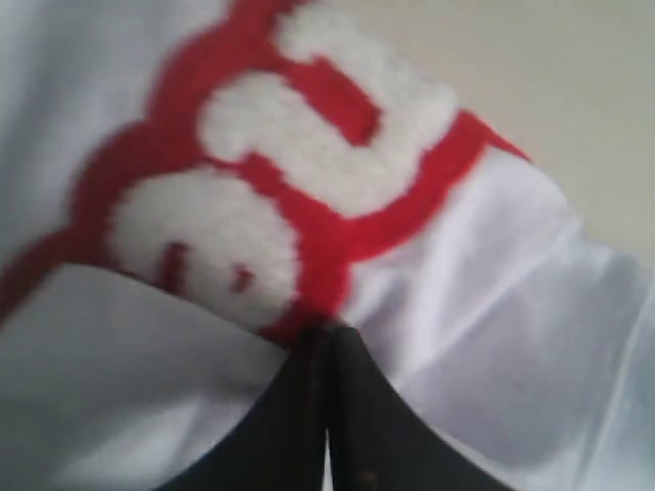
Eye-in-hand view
1. What distance separates pixel 565,244 from the camera? No need to be exact. Write numbers in words.
one hundred sixty millimetres
2. Measure the straight-line distance from pixel 189,219 to pixel 378,354. No need to be exact. Write numbers in words.
fifty-eight millimetres
3. What's the depth to pixel 643,219? No need to be exact. Write numbers in words.
one hundred seventy-six millimetres
4. Work out how far pixel 476,52 is from the camera's viewpoint. No need to be exact. Write numbers in words.
one hundred sixty-six millimetres
5. What's the spatial distance between pixel 643,219 and pixel 565,244? No need to be exact. Write numbers in words.
thirty-nine millimetres
